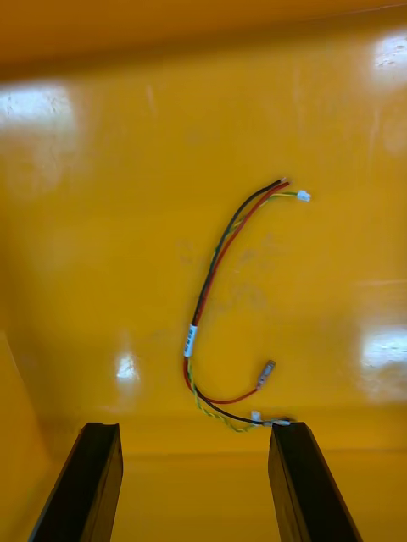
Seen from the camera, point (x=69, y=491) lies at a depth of 8 centimeters.
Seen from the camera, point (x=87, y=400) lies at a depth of 24 centimeters.
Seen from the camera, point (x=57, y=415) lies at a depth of 24 centimeters.
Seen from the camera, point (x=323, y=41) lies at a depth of 15 centimeters.
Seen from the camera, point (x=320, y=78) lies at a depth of 16 centimeters.
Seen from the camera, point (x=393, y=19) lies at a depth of 15 centimeters.
